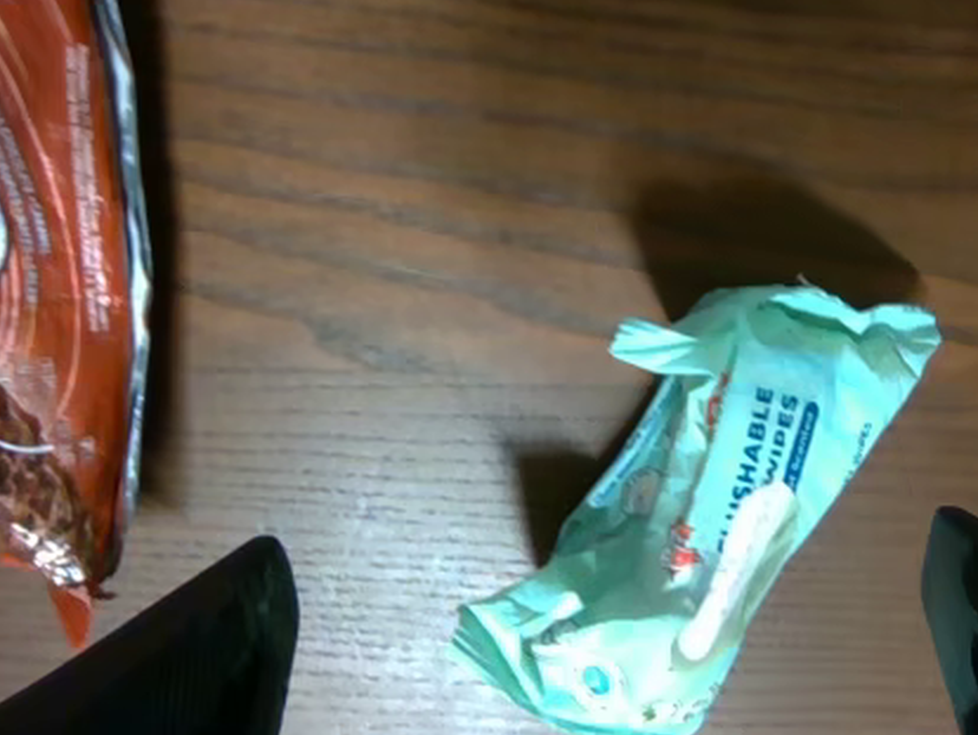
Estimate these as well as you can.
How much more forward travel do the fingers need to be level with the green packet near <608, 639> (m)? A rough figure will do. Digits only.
0.04

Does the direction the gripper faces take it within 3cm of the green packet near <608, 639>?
no

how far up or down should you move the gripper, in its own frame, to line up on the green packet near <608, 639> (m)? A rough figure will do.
0.05 down

